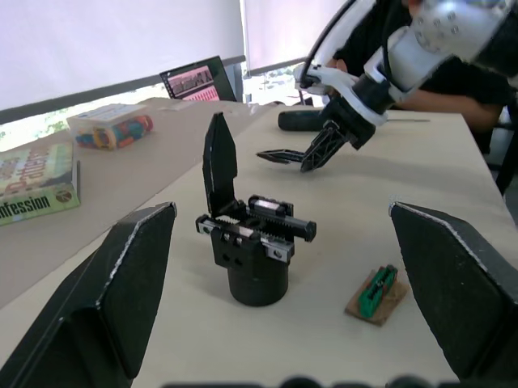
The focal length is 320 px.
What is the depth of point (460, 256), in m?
0.069
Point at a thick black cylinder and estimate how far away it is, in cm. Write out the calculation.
Pixel: (261, 291)
Opposite edges: (230, 288), (287, 283)
Apparent span = sqrt((287 - 230)^2 + (288 - 283)^2) = 57 px
True span: about 4.3 cm
Distance = focal length * true span / apparent span = 320 * 4.3 / 57 = 24.1 cm
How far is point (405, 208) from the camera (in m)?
0.095
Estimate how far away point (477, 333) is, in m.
0.064
